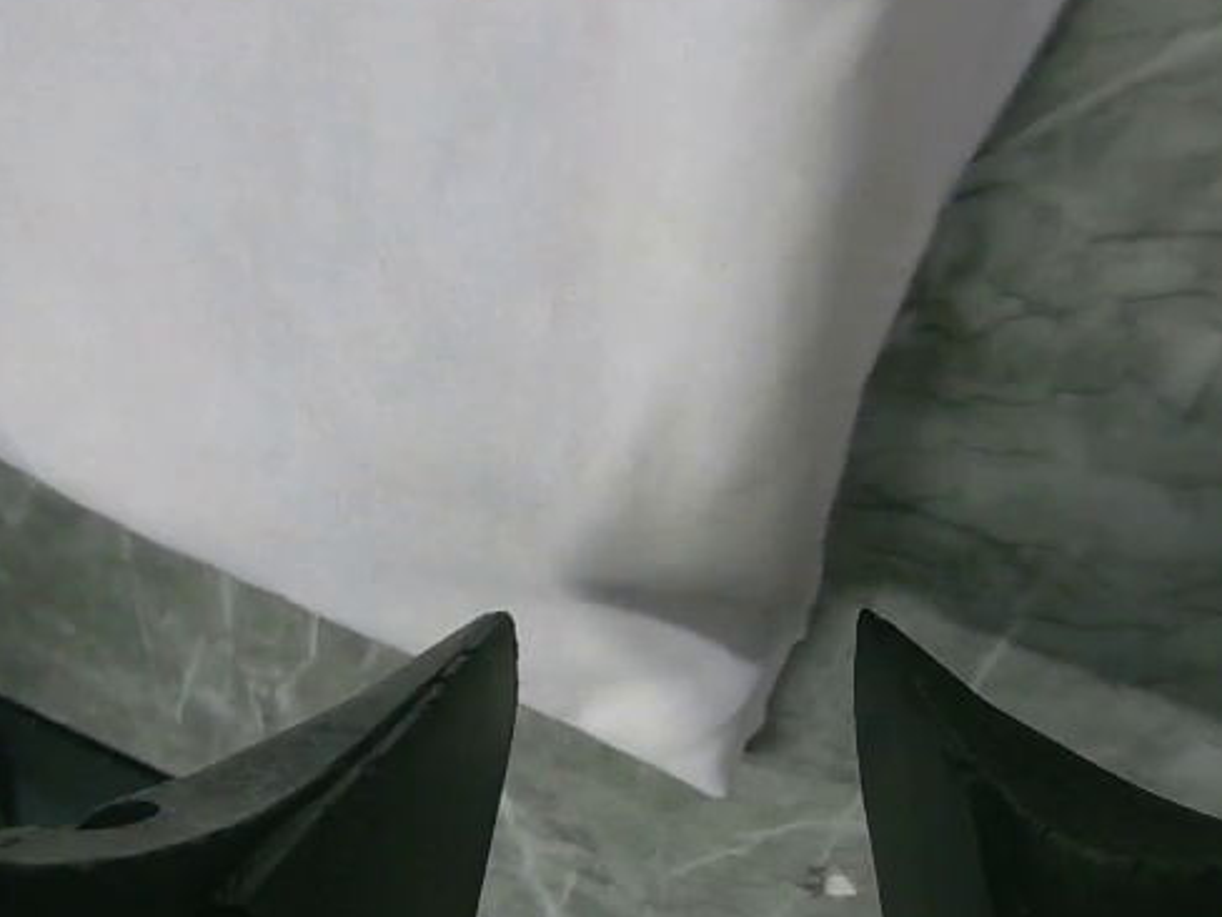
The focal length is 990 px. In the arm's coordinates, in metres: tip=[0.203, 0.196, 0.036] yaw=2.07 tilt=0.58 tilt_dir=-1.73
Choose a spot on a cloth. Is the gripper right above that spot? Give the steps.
Cloth: at (436, 274)
Spot straight below the gripper: (695, 625)
Error right in the image ≈ -0.038 m
Error up in the image ≈ 0.052 m
Image right, in the arm's axes = (cos(yaw), sin(yaw)) = (cos(2.07), sin(2.07)) = (-0.479, 0.878)
Image up, in the arm's axes = (-sin(yaw), cos(yaw)) = (-0.878, -0.479)
Move = error right × image right + error up × image up = -0.038 × (-0.479, 0.878) + 0.052 × (-0.878, -0.479) = (-0.027, -0.058) m
Goal = tip + move = (0.203, 0.196) + (-0.027, -0.058) = (0.176, 0.138) m
Length of the move = √((-0.027)² + (-0.058)²) = 0.064 m
Lined up (within 0.02 m)? 0.064 ≥ 0.02, so no
